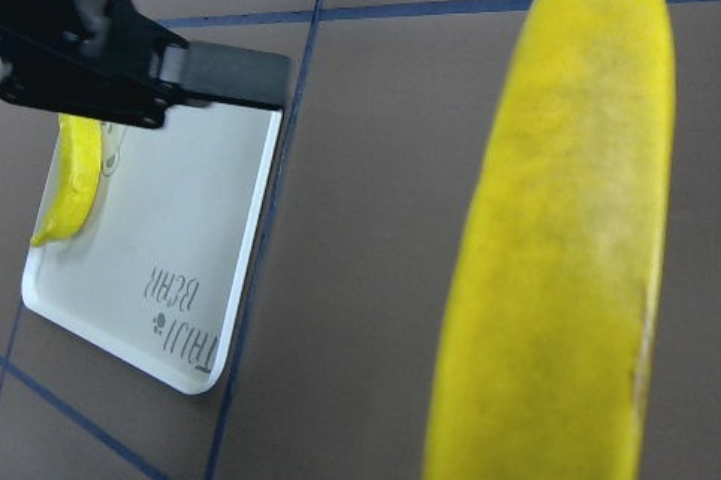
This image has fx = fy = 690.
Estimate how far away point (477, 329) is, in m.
0.11
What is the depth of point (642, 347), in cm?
10.6
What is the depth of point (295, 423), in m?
0.49
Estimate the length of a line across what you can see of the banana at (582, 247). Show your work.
Real span ≈ 3.4 cm
Edges: (464, 234), (662, 257)
Span in pixels = √((662 - 464)² + (257 - 234)²) = 199 px
